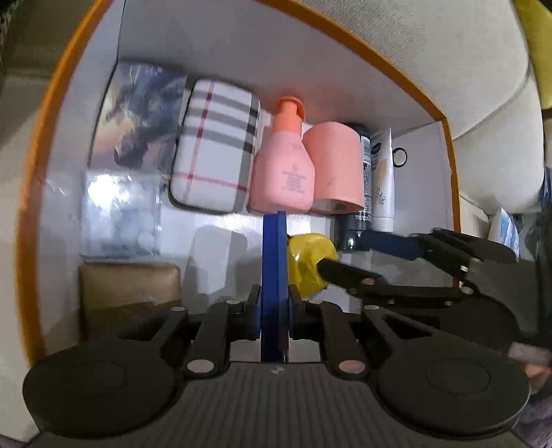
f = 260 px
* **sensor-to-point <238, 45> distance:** 12.9 centimetres
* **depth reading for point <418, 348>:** 5.9 centimetres
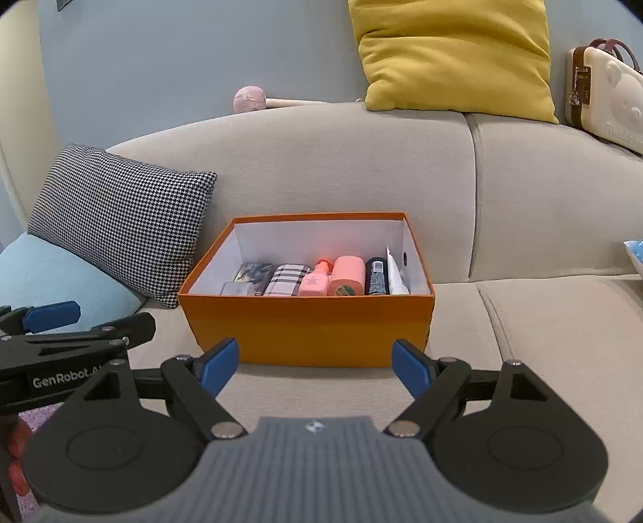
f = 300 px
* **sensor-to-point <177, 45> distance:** 51.0 centimetres
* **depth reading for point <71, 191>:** 46.2 centimetres
